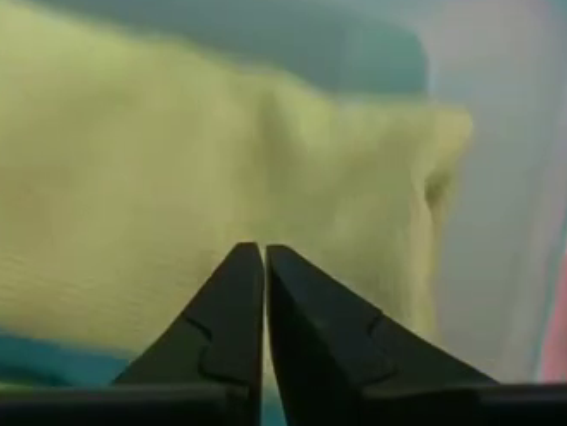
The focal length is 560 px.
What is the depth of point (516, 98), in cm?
19.0
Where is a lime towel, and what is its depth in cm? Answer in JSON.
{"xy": [105, 158], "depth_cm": 13.9}
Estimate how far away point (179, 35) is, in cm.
17.7
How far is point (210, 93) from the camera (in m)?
0.148
